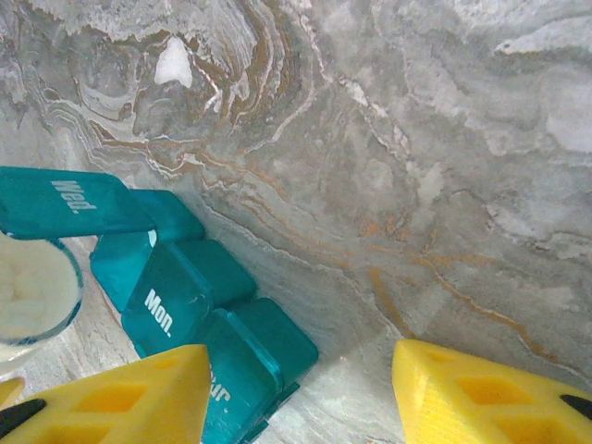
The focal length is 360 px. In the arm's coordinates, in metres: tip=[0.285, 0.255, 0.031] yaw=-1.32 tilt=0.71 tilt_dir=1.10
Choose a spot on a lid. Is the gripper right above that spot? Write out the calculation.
Lid: pixel (46, 203)
Going straight down, the gripper lands at: (310, 353)
Error right in the picture ≈ -0.053 m
Error up in the picture ≈ 0.042 m
Picture right, in the arm's axes = (cos(yaw), sin(yaw)) = (cos(-1.32), sin(-1.32)) = (0.248, -0.969)
Picture up, in the arm's axes = (-sin(yaw), cos(yaw)) = (0.969, 0.248)
Move = error right * picture right + error up * picture up = -0.053 * (0.248, -0.969) + 0.042 * (0.969, 0.248) = (0.028, 0.062) m
Goal = tip + move = (0.285, 0.255) + (0.028, 0.062) = (0.313, 0.317) m
Length of the move = sqrt(0.028^2 + 0.062^2) = 0.068 m
Lined up (within 0.02 m)? 0.068 >= 0.02, so no
